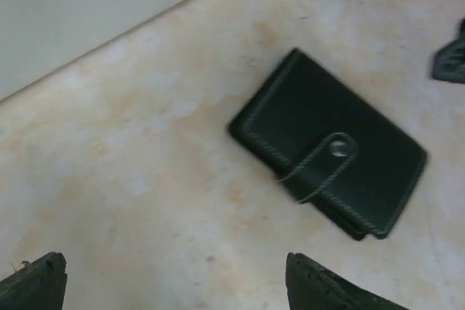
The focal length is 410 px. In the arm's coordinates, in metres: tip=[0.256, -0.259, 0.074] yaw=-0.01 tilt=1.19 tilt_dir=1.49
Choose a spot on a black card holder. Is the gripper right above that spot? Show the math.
Black card holder: pixel (345, 162)
Spot straight below the gripper: (152, 286)
Gap right in the image ≈ 0.103 m
Gap up in the image ≈ 0.068 m
Image right, in the arm's axes = (cos(yaw), sin(yaw)) = (cos(-0.01), sin(-0.01)) = (1.000, -0.010)
Image up, in the arm's axes = (-sin(yaw), cos(yaw)) = (0.010, 1.000)
Move = gap right * image right + gap up * image up = 0.103 * (1.000, -0.010) + 0.068 * (0.010, 1.000) = (0.104, 0.067) m
Target = tip + move = (0.256, -0.259) + (0.104, 0.067) = (0.360, -0.192) m
Distance to move = sqrt(0.104^2 + 0.067^2) = 0.124 m
Lined up (within 0.02 m)? 0.124 >= 0.02, so no
